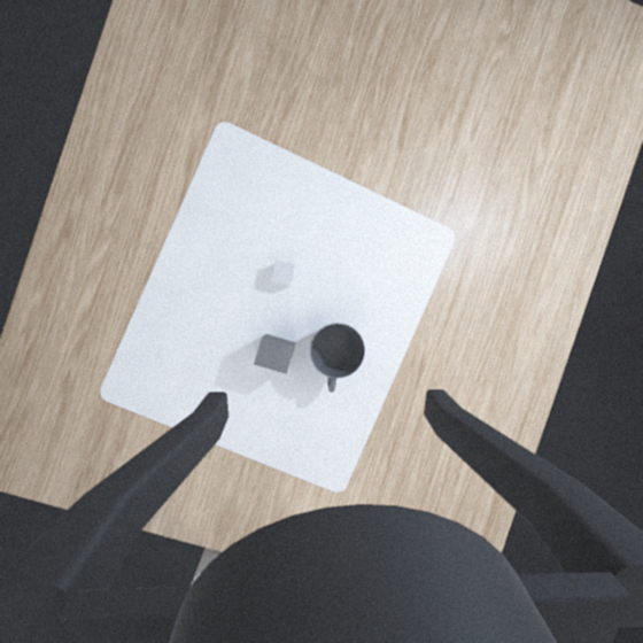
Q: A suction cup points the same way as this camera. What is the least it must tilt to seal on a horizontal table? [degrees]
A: 4
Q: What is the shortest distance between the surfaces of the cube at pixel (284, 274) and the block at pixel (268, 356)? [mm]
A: 85
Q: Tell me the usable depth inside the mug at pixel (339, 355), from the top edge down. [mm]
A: 64
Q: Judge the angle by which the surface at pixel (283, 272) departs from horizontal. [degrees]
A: 0
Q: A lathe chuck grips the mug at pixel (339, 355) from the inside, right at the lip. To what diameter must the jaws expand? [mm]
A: 80
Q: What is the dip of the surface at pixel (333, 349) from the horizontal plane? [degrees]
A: 0
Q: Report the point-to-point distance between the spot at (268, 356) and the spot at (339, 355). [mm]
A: 129
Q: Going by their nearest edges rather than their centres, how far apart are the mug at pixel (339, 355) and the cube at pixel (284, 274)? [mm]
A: 82
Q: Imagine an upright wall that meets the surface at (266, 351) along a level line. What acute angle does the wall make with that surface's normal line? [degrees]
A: 0
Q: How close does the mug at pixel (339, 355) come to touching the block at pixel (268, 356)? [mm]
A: 22
